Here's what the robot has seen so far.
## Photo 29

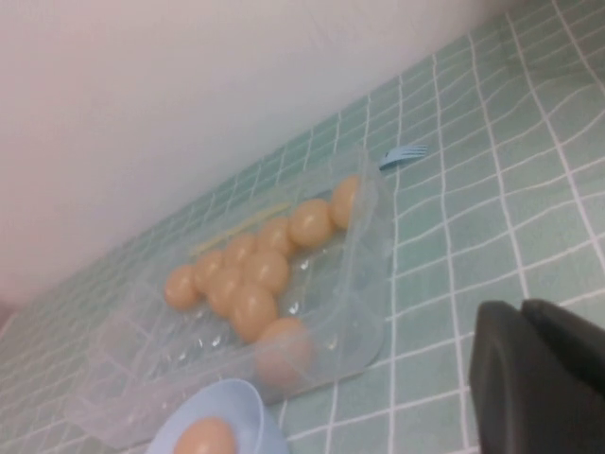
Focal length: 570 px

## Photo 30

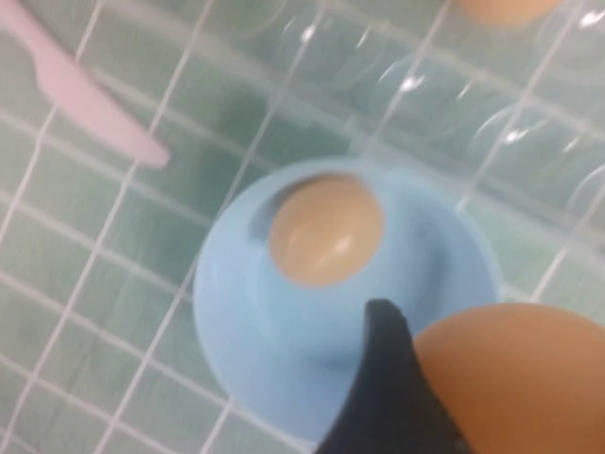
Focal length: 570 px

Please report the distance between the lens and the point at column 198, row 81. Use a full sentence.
From the viewpoint of this photo, the point at column 198, row 81 is 0.269 metres away.
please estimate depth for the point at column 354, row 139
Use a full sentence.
The picture puts the point at column 354, row 139 at a depth of 0.260 metres.
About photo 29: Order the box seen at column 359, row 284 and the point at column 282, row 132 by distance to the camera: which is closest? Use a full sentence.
Measured from the camera, the closer of the box seen at column 359, row 284 and the point at column 282, row 132 is the box seen at column 359, row 284.
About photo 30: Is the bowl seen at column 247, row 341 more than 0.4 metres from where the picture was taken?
no
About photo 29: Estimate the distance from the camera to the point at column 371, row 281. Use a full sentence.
The point at column 371, row 281 sits 0.415 metres from the camera.
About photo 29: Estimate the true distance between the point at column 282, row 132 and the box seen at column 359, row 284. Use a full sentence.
Measured in 3D, the distance from the point at column 282, row 132 to the box seen at column 359, row 284 is 0.478 metres.
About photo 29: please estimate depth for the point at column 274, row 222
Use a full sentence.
The camera depth at the point at column 274, row 222 is 0.559 metres.
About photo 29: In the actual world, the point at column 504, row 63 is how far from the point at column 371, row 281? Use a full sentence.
The direct distance between the point at column 504, row 63 and the point at column 371, row 281 works out to 0.303 metres.
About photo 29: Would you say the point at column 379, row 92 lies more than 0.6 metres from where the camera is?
yes
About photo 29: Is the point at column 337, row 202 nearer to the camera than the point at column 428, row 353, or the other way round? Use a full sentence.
Of the point at column 337, row 202 and the point at column 428, row 353, the one nearer the lens is the point at column 428, row 353.
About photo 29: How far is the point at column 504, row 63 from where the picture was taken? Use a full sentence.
As far as I can tell, the point at column 504, row 63 is 0.577 metres from the camera.
